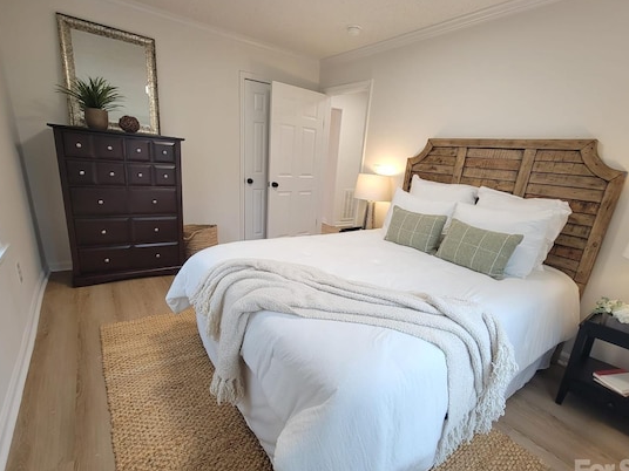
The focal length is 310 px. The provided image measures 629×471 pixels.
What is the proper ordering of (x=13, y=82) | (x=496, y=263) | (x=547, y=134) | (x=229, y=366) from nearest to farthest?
(x=229, y=366)
(x=496, y=263)
(x=547, y=134)
(x=13, y=82)

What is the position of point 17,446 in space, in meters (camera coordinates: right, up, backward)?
(-1.25, -0.89, -1.29)

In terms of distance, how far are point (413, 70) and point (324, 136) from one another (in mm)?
1456

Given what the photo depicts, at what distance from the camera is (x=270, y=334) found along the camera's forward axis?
3.71 feet

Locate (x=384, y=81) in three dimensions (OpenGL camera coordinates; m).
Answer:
(0.74, 1.61, -3.31)

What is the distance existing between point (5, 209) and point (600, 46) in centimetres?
382

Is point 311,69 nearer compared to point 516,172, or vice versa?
point 516,172

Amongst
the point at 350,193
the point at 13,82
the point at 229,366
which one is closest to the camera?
the point at 229,366

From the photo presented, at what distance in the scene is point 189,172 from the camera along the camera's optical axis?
3.51 meters

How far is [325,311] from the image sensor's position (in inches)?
46.8

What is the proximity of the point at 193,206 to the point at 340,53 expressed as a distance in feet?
8.19

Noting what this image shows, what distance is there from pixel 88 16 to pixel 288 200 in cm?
250

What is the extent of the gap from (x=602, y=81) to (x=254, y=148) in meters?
3.20

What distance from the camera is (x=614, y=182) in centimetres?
187

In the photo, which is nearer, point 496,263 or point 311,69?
point 496,263

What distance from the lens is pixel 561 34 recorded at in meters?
2.10

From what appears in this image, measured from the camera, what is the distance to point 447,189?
2.52m

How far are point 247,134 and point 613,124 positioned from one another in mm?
3299

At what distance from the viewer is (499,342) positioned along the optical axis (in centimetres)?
121

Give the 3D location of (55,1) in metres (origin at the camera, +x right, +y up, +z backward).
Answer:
(-2.12, 1.92, -2.67)

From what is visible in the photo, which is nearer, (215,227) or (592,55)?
(592,55)

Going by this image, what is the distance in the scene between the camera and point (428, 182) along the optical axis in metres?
2.75

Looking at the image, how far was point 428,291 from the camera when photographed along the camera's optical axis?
1.51 m
